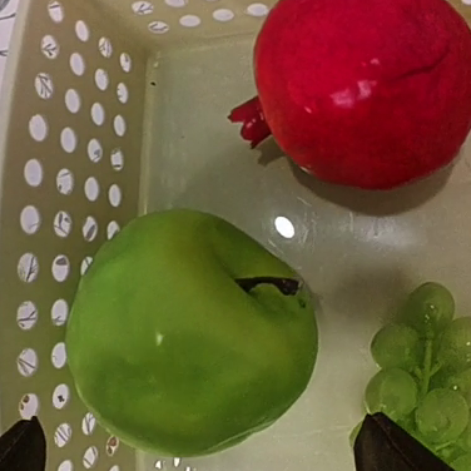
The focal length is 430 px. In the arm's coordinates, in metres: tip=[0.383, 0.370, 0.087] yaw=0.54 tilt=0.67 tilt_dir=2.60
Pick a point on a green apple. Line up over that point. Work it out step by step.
Green apple: at (194, 327)
Spot straight below the gripper: (210, 434)
Error right in the picture ≈ -0.001 m
Error up in the picture ≈ 0.028 m
Picture right, in the arm's axes = (cos(yaw), sin(yaw)) = (cos(0.54), sin(0.54)) = (0.858, 0.514)
Picture up, in the arm's axes = (-sin(yaw), cos(yaw)) = (-0.514, 0.858)
Move = error right × picture right + error up × picture up = -0.001 × (0.858, 0.514) + 0.028 × (-0.514, 0.858) = (-0.015, 0.024) m
Goal = tip + move = (0.383, 0.370) + (-0.015, 0.024) = (0.368, 0.394) m
Distance to move = √((-0.015)² + 0.024²) = 0.028 m
Lined up before the move (within 0.02 m)? 0.028 ≥ 0.02, so no
